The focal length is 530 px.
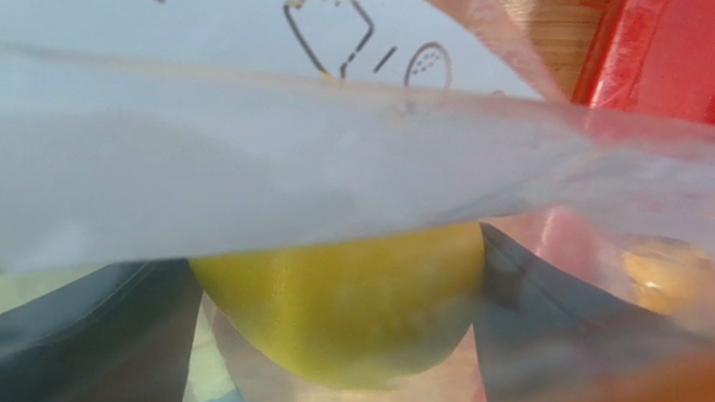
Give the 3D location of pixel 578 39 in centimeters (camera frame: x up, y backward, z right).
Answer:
(7.7, -25.1, 10.5)

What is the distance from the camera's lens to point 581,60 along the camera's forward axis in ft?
0.835

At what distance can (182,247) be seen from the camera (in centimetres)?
9.6

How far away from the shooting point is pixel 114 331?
3.40 inches

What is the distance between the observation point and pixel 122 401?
90 mm

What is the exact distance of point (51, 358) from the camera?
6.8 centimetres

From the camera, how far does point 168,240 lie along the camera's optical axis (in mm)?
96

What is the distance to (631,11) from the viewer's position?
175 mm

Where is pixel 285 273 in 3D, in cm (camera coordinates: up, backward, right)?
(-1.3, -9.7, -1.3)

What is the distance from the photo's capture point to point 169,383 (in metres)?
0.116

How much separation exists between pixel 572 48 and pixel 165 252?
0.738 ft

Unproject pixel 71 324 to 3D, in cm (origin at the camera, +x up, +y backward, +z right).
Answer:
(-1.9, -7.8, -4.3)

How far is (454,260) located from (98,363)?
6.5cm

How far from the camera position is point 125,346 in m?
0.090
